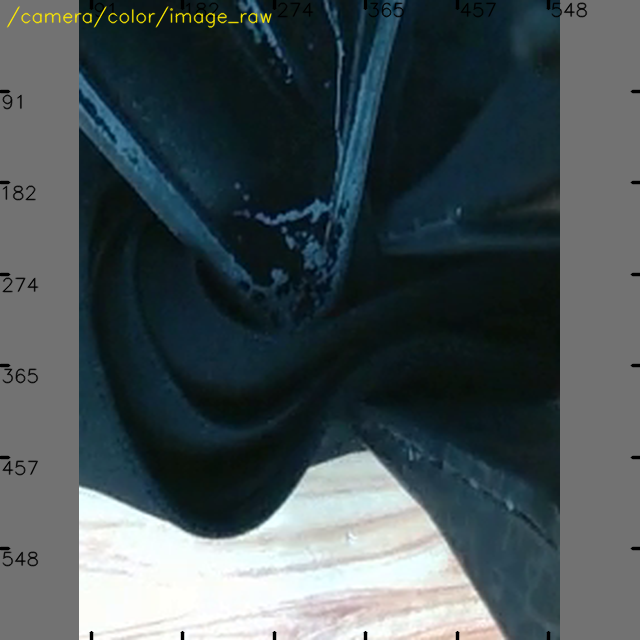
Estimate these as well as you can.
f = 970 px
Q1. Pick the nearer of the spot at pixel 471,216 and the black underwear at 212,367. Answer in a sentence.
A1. The spot at pixel 471,216 is closest.

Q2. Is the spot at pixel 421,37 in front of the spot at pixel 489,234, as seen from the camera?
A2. no

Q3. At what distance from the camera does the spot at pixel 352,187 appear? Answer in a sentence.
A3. The camera is 13 cm from the spot at pixel 352,187.

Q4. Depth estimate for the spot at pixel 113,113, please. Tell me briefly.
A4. Roughly 11 cm.

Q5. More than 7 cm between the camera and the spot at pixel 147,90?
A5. yes

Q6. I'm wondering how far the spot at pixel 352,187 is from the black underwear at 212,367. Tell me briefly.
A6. Straight line: 3 cm.

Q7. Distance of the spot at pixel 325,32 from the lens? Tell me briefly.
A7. Depth: 12 cm.

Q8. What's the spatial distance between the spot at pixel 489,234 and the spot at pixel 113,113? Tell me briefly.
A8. Somewhere around 5 cm.

